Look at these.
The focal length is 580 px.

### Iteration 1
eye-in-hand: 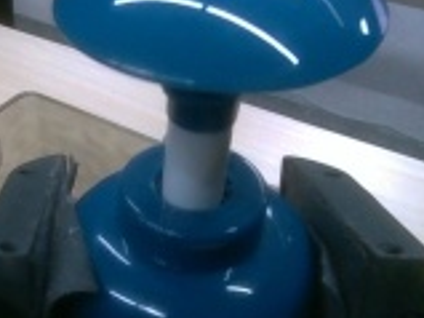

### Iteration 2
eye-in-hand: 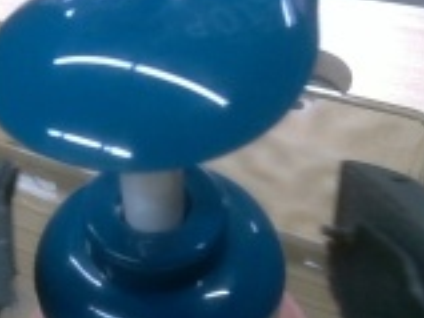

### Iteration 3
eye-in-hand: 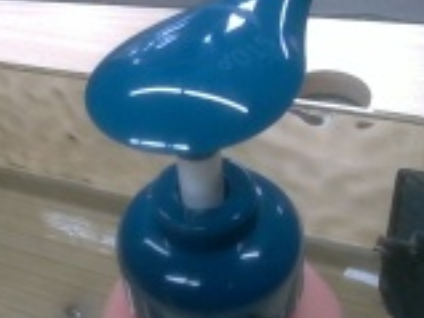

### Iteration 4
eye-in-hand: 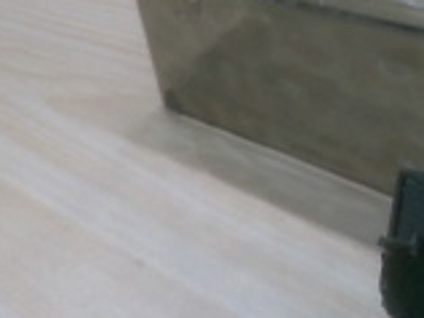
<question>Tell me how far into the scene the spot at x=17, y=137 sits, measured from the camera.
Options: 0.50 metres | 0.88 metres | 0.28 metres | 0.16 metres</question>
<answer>0.28 metres</answer>
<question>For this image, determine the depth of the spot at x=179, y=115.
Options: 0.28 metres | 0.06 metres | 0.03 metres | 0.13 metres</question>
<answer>0.28 metres</answer>
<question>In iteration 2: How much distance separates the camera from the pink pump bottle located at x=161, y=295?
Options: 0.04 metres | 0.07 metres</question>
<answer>0.07 metres</answer>
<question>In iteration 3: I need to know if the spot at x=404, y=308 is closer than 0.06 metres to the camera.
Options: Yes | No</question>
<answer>No</answer>
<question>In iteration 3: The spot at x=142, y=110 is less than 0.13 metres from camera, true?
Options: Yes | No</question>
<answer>Yes</answer>
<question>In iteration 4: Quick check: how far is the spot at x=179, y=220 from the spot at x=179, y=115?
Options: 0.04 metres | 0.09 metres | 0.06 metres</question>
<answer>0.06 metres</answer>
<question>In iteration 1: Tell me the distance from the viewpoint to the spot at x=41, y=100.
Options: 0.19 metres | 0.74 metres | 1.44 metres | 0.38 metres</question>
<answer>0.38 metres</answer>
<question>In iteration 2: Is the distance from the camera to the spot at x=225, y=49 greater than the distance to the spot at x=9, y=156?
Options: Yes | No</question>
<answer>No</answer>
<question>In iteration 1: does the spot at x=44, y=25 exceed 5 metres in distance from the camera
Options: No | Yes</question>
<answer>No</answer>
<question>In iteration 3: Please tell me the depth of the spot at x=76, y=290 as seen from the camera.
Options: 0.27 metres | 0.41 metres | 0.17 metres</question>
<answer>0.27 metres</answer>
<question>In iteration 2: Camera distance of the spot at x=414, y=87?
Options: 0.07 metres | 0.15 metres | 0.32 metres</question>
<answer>0.32 metres</answer>
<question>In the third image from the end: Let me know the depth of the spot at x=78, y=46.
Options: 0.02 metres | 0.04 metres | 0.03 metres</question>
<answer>0.04 metres</answer>
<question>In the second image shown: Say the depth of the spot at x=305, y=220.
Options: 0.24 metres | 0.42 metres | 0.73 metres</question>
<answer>0.24 metres</answer>
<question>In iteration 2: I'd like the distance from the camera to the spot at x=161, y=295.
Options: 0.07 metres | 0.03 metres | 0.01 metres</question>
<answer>0.07 metres</answer>
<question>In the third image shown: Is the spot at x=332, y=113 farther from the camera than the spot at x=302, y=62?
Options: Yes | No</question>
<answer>Yes</answer>
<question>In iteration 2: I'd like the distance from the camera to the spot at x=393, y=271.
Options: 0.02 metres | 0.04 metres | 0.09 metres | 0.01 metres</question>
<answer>0.09 metres</answer>
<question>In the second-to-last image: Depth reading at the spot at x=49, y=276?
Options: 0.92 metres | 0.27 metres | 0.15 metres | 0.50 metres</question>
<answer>0.27 metres</answer>
